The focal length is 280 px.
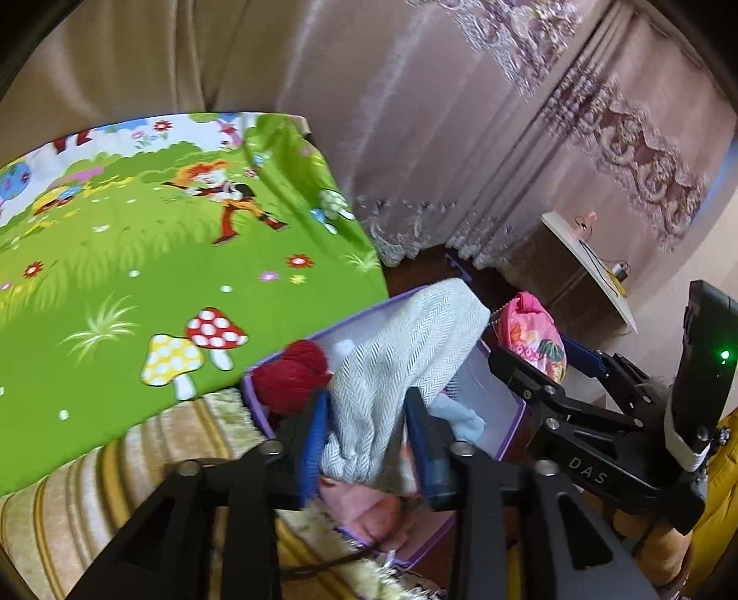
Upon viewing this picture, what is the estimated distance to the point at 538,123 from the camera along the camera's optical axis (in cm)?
101.6

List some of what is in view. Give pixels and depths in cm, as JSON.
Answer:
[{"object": "grey herringbone pouch", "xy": [406, 342], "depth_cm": 12.4}, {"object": "purple bin", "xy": [508, 434], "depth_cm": 32.6}, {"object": "green cartoon sheet", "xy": [139, 277], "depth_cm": 24.5}]

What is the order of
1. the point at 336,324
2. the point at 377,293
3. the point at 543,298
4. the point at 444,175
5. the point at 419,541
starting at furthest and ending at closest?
the point at 543,298 > the point at 444,175 > the point at 377,293 > the point at 336,324 > the point at 419,541

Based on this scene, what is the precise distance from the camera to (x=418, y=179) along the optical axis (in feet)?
2.959

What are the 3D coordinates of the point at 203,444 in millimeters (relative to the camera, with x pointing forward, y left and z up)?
(155, 107, -83)

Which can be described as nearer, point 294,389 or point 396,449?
point 396,449

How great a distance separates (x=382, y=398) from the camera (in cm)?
11.1

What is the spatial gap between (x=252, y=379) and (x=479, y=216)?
1665 millimetres

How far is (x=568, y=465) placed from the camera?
8.6 cm

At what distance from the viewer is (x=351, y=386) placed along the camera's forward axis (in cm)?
11.2

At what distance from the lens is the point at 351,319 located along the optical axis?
328mm

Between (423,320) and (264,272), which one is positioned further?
(264,272)

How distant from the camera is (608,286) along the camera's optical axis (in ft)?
2.991

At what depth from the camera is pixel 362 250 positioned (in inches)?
16.31

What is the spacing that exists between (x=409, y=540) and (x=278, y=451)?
0.800 feet

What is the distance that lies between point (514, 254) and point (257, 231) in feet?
5.634

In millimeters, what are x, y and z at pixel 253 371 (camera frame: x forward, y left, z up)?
(236, 97, -46)

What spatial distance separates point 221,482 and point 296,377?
0.551 feet
